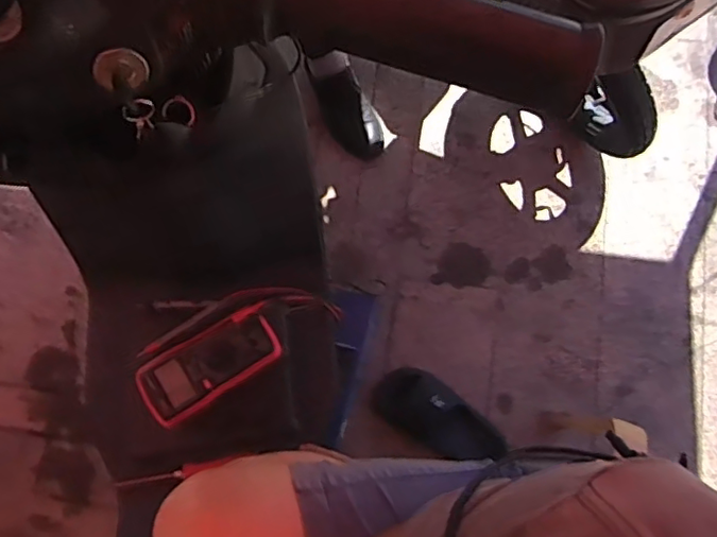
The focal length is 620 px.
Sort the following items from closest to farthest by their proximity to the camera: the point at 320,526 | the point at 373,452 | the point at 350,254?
the point at 320,526
the point at 373,452
the point at 350,254

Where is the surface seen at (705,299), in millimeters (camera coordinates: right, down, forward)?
(656, 59, 1136)

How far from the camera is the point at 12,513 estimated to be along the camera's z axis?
1.12m

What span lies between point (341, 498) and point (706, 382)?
0.90 meters

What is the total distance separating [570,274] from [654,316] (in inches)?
6.83

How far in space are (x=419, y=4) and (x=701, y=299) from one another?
1127 millimetres

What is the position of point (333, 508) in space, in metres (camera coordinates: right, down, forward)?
(-0.019, 0.186, 0.486)

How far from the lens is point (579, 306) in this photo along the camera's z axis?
3.772 ft

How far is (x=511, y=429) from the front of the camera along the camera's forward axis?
1137mm

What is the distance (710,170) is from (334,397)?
2.820 feet

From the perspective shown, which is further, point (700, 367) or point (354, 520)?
point (700, 367)

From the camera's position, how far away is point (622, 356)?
3.676 feet

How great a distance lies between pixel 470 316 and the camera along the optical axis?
1160mm

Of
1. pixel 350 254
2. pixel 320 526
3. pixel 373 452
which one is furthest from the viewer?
pixel 350 254

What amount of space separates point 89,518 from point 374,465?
809 mm

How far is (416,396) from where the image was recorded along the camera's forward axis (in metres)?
1.09

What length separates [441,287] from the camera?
1.18m

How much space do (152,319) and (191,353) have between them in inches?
4.63

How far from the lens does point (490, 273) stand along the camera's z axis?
1.19 m

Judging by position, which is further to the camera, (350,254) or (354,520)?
(350,254)

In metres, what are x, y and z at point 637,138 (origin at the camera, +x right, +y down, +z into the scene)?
(0.446, -0.208, 0.969)

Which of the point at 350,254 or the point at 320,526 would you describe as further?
the point at 350,254

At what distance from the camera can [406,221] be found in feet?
4.01
